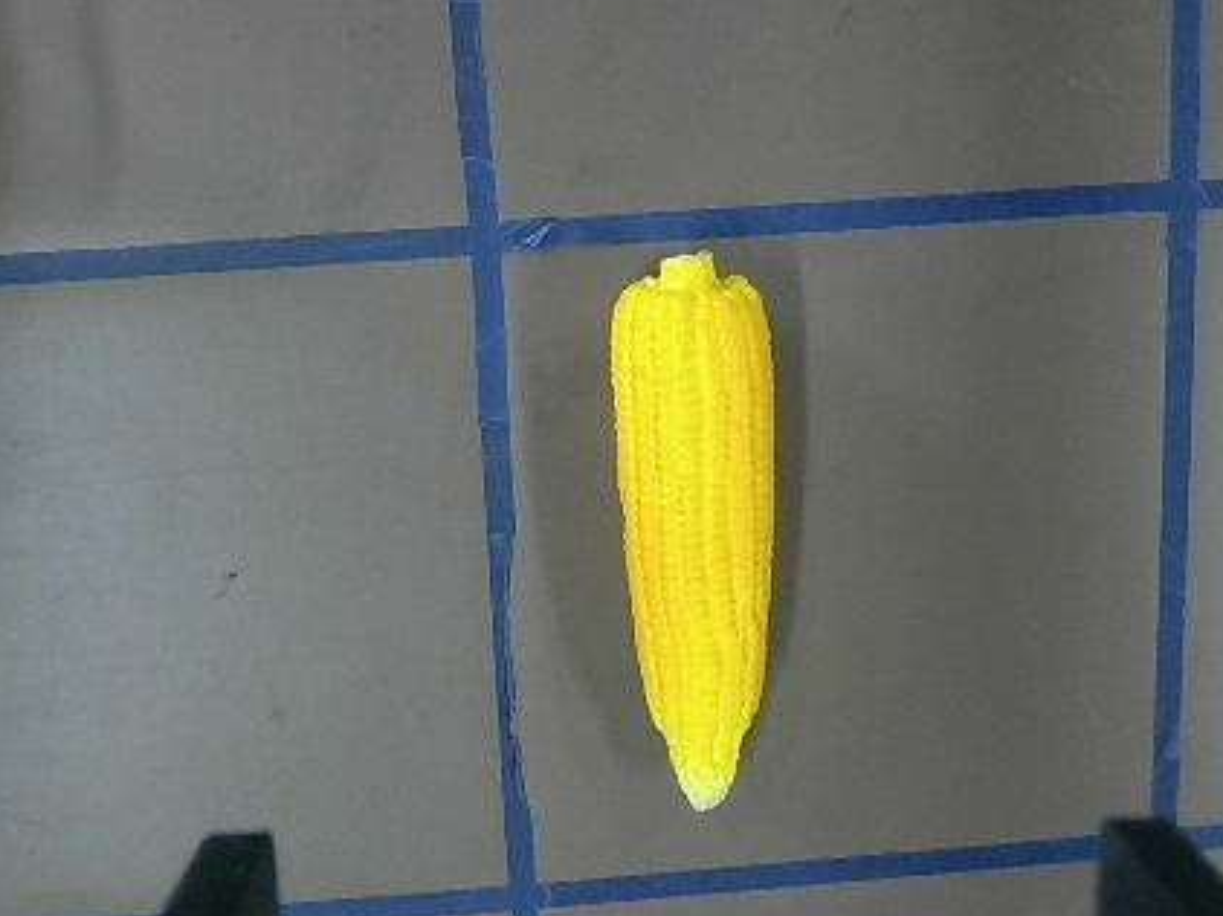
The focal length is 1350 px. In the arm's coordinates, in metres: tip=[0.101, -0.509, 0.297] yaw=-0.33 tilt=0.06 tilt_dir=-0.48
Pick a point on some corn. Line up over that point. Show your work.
Corn: at (694, 352)
Spot straight below the gripper: (566, 440)
Offset right in the image ≈ 0.038 m
Offset up in the image ≈ 0.033 m
Image right, in the arm's axes = (cos(yaw), sin(yaw)) = (cos(-0.33), sin(-0.33)) = (0.946, -0.324)
Image up, in the arm's axes = (-sin(yaw), cos(yaw)) = (0.324, 0.946)
Move = offset right × image right + offset up × image up = 0.038 × (0.946, -0.324) + 0.033 × (0.324, 0.946) = (0.047, 0.019) m
New position = tip + move = (0.101, -0.509) + (0.047, 0.019) = (0.148, -0.490) m
Length of the move = √(0.047² + 0.019²) = 0.051 m
Lined up already (within 0.02 m)? 0.051 ≥ 0.02, so no
